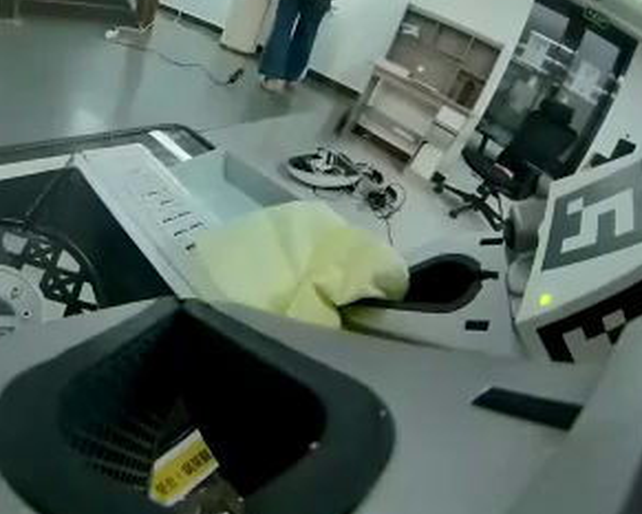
Operator: Is it more than 20 in from the camera to point (98, 177)?
a: No
b: Yes
Robot: a: No
Operator: How far away does point (239, 1) sit from the point where this was shot?
a: 28 in
b: 53 in
c: 100 in
Robot: c: 100 in
Operator: What distance is point (144, 186) from the camera at?
a: 10 in
b: 5 in
Robot: a: 10 in
Operator: Tell me the distance from the camera to point (468, 87).
a: 65 in
b: 107 in
c: 173 in
Robot: b: 107 in
Operator: Estimate the camera's range to point (179, 241).
a: 9 in
b: 2 in
c: 4 in
d: 6 in
Robot: a: 9 in
Operator: depth from camera for point (118, 118)
a: 52 in
b: 11 in
c: 24 in
Robot: a: 52 in
Operator: How far does point (20, 56) lie from the point of view of this shot?
a: 91 in
b: 44 in
Robot: b: 44 in
Operator: If I drew a straight line from point (179, 241) to point (239, 1), how long would it be?
a: 255 in
b: 133 in
c: 70 in
Robot: b: 133 in
